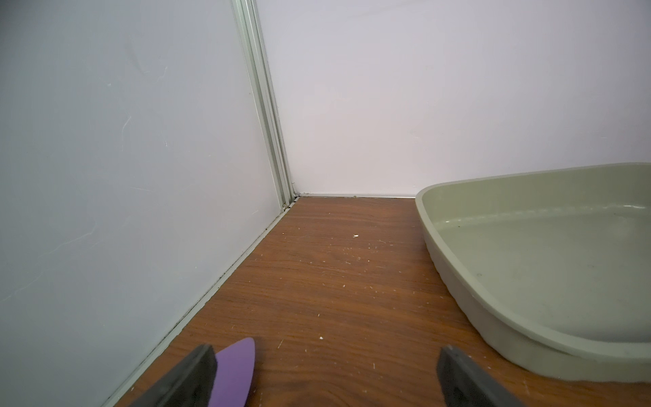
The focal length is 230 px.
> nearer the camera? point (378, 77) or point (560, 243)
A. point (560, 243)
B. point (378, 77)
A
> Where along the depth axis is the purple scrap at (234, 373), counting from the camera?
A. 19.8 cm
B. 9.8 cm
A
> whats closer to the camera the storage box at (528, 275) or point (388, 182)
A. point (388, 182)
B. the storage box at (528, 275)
B
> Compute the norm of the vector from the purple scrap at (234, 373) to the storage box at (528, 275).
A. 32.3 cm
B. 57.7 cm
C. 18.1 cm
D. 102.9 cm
A
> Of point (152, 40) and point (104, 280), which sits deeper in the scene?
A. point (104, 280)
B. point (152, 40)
B
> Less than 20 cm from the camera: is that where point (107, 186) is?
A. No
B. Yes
A
